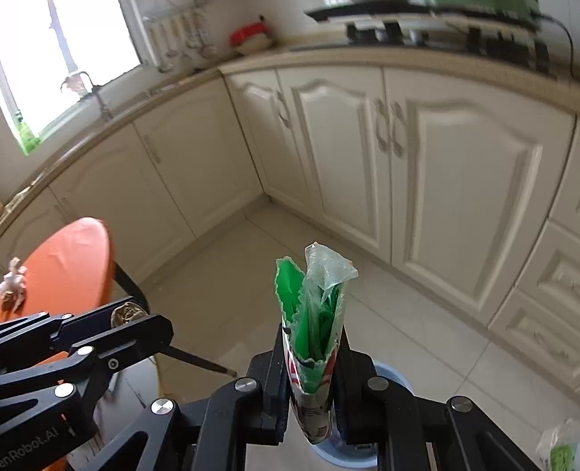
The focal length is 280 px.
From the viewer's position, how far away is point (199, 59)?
1381 millimetres

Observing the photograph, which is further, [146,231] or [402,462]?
[146,231]

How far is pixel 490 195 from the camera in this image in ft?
1.542

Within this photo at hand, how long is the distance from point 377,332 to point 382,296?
0.501 ft

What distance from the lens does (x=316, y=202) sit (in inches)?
43.91

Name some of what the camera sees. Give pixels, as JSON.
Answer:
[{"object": "green-lined wrapper", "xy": [312, 314]}]

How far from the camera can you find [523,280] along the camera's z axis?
48.5 cm

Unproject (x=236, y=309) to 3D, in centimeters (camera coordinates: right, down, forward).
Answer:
(-22.0, 29.9, 107.9)

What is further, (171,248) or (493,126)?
(171,248)

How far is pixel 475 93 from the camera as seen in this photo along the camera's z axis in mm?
367

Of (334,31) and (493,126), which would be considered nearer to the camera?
(493,126)

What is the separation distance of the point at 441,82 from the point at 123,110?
1504 millimetres

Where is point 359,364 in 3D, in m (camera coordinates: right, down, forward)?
(0.023, 0.043, 0.083)

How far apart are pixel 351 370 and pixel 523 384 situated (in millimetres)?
986

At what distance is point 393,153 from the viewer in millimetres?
641

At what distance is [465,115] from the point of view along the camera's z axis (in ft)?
1.365

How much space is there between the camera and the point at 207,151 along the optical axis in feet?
3.852

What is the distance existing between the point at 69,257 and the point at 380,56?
2.306 ft
